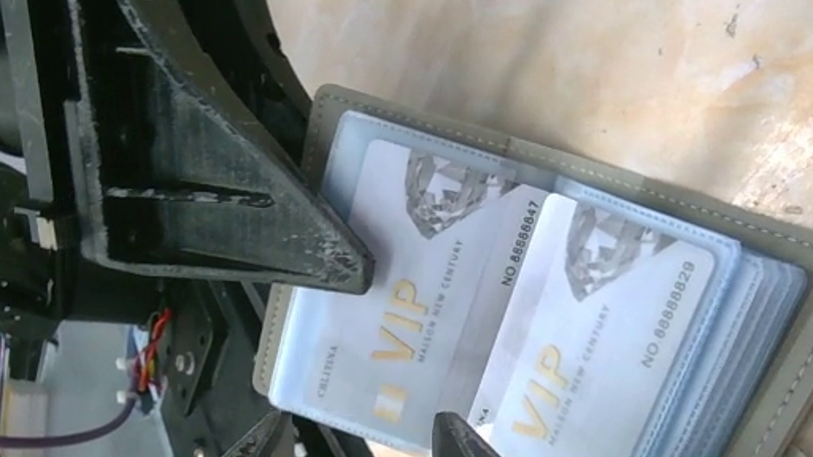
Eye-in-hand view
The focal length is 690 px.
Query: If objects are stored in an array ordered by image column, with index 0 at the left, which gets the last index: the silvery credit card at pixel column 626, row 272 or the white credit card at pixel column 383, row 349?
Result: the silvery credit card
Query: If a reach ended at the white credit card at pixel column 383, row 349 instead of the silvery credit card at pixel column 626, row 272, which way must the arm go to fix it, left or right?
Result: right
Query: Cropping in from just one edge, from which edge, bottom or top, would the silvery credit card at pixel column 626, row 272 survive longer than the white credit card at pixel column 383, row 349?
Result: bottom
